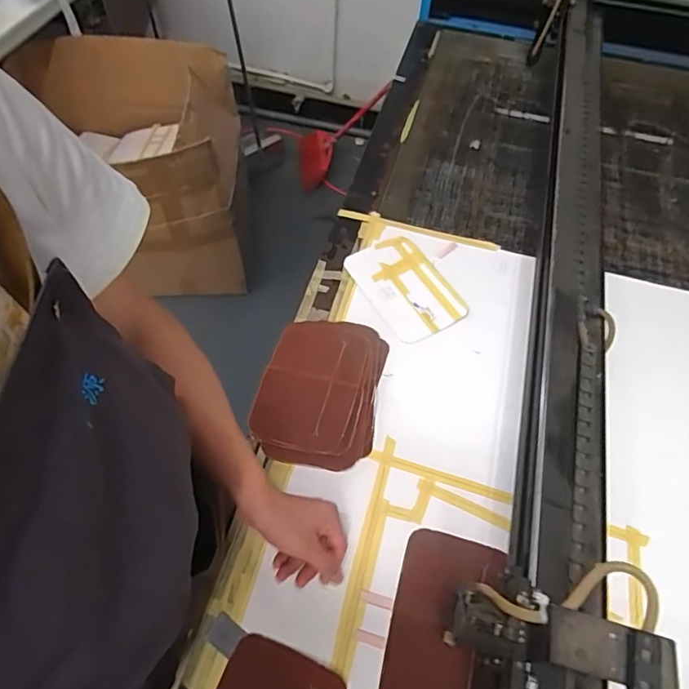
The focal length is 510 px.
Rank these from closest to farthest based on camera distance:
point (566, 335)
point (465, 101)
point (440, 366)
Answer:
point (566, 335), point (440, 366), point (465, 101)

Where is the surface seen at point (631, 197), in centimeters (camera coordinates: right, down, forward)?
(53.0, -27.2, 94.5)

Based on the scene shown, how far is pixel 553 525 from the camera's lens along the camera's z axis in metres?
0.495

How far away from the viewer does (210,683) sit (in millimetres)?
533

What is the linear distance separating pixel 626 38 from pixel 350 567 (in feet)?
4.311

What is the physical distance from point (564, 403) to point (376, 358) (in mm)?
267

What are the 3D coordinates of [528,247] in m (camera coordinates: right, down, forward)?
(0.316, -0.166, 0.877)

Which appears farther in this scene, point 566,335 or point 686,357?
point 686,357

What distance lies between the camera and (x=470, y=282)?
838 mm

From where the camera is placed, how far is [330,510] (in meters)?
0.577

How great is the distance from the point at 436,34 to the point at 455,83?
24.1cm

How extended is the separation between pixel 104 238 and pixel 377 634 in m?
0.495

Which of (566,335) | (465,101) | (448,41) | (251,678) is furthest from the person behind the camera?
(448,41)

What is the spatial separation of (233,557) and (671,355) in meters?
0.727

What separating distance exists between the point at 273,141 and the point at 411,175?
1.101 m

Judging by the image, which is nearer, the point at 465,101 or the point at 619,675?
the point at 619,675

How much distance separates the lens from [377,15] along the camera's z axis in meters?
1.581

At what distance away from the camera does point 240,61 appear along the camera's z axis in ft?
6.001

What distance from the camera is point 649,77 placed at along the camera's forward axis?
3.657 feet

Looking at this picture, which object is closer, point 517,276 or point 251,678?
point 251,678

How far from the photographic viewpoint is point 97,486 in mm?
304

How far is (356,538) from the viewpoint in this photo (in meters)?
0.624

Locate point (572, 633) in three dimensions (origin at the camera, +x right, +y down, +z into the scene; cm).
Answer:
(17.3, 21.9, 38.7)
